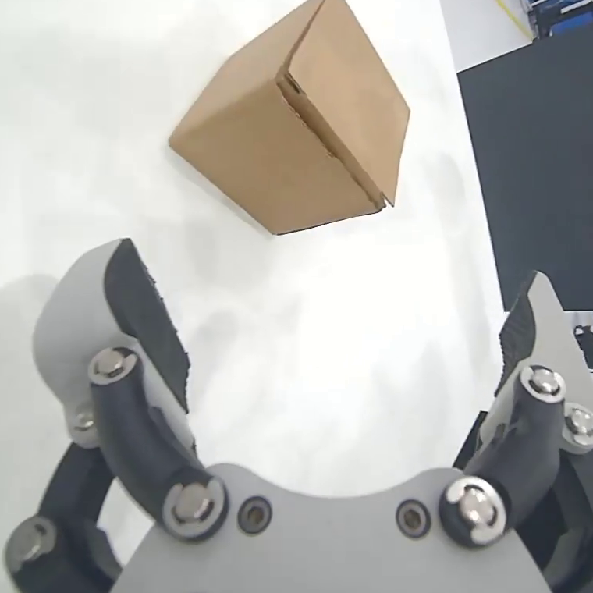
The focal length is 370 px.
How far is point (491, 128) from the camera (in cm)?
104.3
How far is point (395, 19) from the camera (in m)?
0.409
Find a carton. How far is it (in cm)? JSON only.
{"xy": [297, 121], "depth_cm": 15.3}
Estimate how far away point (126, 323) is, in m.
0.085
